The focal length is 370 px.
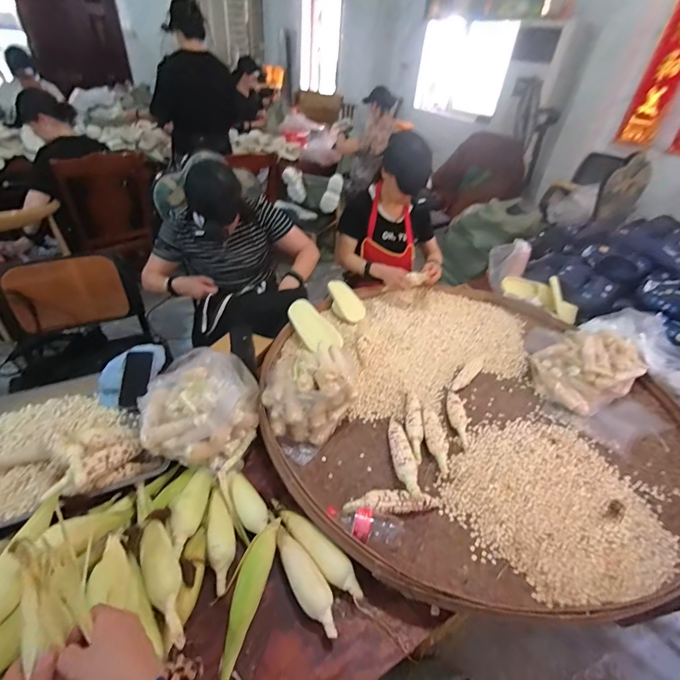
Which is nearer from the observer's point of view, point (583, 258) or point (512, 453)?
point (512, 453)

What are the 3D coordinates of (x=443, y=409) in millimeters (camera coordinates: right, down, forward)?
(306, 203, 1099)

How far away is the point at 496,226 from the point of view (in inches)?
93.30

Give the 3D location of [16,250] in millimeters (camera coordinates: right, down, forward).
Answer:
(-1785, -494, 2059)

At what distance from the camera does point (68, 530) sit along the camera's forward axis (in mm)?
657

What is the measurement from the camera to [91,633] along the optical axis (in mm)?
371

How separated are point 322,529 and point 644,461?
36.80 inches

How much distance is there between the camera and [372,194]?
148.3 centimetres

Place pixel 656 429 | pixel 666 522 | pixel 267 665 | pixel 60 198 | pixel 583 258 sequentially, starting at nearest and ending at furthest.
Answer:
1. pixel 267 665
2. pixel 666 522
3. pixel 656 429
4. pixel 583 258
5. pixel 60 198

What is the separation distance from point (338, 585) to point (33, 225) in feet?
7.466

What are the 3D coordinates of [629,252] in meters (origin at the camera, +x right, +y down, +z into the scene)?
(1.464, -0.440, 1.885)

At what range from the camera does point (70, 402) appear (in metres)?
1.029

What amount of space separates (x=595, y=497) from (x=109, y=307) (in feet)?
7.391

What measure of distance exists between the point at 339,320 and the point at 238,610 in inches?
36.54

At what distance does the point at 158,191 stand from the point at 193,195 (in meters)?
0.390

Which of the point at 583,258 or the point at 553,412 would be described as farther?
the point at 583,258

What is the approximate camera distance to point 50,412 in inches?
38.57

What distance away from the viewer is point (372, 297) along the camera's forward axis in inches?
60.72

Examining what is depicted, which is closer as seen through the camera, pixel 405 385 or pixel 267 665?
pixel 267 665

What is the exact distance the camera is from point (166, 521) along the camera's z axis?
2.396 feet

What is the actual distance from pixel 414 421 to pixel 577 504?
1.387 feet

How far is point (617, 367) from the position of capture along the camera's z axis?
1.165 meters

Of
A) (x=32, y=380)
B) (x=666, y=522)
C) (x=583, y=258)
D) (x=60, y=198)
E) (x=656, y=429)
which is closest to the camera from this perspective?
(x=666, y=522)
